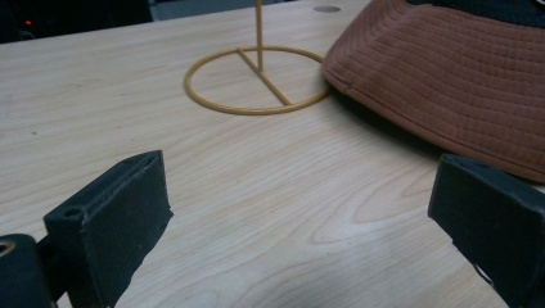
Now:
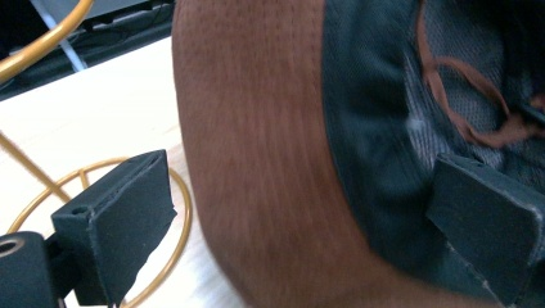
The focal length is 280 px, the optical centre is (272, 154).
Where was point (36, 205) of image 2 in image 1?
[205, 62]
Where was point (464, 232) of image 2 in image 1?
on the gripper
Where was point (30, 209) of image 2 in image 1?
[202, 62]
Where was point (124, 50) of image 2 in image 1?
hidden
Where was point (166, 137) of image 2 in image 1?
[302, 43]
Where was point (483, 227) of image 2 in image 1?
on the gripper
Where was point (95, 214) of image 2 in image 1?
on the gripper
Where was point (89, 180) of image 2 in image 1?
[244, 54]
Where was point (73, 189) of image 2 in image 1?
[233, 57]
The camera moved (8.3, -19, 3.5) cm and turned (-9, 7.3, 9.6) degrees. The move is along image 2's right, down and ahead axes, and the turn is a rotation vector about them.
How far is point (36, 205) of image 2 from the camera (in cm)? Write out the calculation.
Same point in image 1: (205, 62)
Lens distortion: small
Without the rotation = (205, 62) rotated by (9, -7.3, -9.6) degrees = (140, 22)
Shift in y = 22 − 205 = -183 px
Pixels from centre = 22 − 154 = -132 px
Depth = (focal length × move down − pixels from centre × move ahead) ÷ shift = (280 × (-19) − (-132) × 3.5) ÷ (-183) = (-5320 − (-462)) ÷ (-183) = -4858 ÷ (-183) = 26.5 cm
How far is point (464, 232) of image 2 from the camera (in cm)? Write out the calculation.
Same point in image 1: it moves with the camera, so can't triangulate
Estimated depth ≈ 7.9 cm
